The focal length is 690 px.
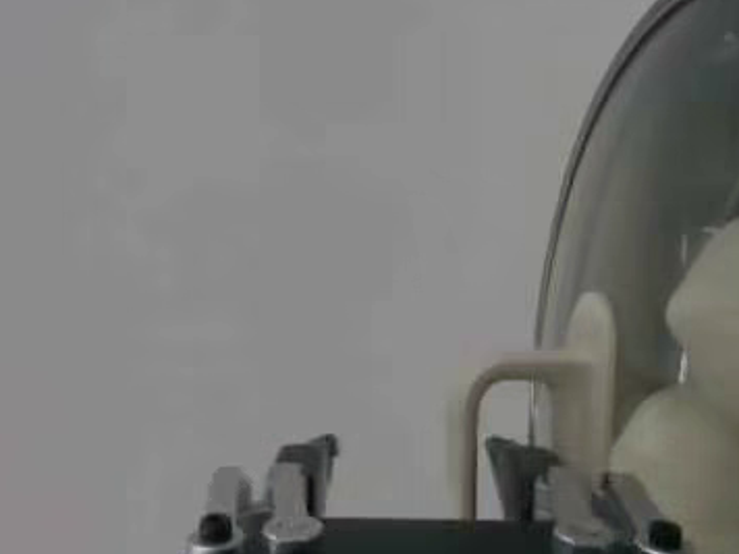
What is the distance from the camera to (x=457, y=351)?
0.53 meters

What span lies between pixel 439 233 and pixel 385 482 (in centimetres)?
19.8

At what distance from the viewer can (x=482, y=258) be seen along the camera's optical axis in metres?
0.53

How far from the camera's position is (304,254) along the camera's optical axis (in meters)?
0.53

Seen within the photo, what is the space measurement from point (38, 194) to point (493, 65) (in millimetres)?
350

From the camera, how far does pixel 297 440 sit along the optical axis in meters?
0.53

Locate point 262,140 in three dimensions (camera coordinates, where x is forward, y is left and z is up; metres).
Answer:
(0.512, 0.079, 0.101)

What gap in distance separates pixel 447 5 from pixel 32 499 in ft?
1.59

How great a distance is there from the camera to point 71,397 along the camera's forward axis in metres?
0.51

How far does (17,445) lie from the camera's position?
1.666 ft

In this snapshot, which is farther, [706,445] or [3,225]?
[3,225]

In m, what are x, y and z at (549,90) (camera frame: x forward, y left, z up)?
(0.520, -0.138, 0.143)

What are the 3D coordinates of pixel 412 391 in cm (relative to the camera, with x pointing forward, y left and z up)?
(53.2, -3.4, -8.9)

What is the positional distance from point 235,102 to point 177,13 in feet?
0.25

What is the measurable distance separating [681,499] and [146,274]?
39.2 cm

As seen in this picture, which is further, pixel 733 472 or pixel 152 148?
pixel 152 148

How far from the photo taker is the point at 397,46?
0.52m

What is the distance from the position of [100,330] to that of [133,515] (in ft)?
0.47

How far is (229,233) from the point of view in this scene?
51.5 cm

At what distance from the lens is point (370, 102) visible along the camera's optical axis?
52.2cm

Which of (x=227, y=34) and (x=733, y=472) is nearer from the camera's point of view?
(x=733, y=472)
